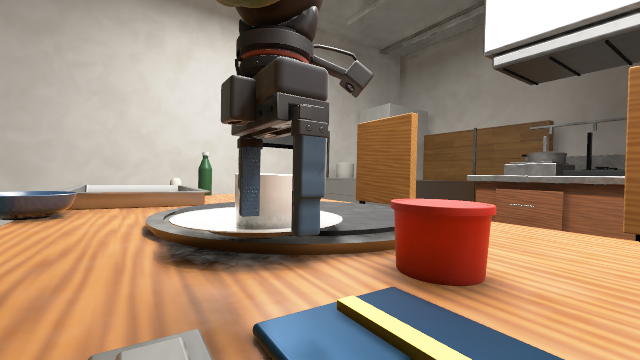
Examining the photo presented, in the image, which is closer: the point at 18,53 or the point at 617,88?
the point at 18,53

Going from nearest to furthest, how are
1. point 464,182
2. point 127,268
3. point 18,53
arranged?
point 127,268 < point 18,53 < point 464,182

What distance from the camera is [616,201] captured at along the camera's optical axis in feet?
8.152

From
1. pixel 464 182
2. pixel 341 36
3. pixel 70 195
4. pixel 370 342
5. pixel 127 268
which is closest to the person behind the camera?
pixel 370 342

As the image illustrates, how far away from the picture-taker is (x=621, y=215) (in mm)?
2459

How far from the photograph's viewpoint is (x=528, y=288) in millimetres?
302

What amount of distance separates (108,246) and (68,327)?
0.862 ft

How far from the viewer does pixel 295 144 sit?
214 mm

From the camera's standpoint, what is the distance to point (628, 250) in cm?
48.5

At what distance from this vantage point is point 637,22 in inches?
91.89

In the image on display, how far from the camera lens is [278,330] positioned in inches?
7.55

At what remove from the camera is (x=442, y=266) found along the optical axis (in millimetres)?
303

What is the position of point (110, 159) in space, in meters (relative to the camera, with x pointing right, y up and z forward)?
(-3.005, 0.294, 4.219)

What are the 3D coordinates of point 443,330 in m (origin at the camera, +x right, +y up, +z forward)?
(0.083, -0.101, 0.197)

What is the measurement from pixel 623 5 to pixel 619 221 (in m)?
1.753

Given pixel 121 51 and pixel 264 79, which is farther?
pixel 121 51

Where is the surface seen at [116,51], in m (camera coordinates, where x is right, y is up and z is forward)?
(-2.926, 1.848, 4.229)

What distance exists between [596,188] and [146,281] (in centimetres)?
347.6

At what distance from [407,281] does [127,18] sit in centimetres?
550.8

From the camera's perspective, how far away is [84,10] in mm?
4022

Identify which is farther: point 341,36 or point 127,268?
point 341,36

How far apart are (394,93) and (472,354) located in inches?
306.83

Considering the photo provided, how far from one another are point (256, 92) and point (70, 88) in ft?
16.753
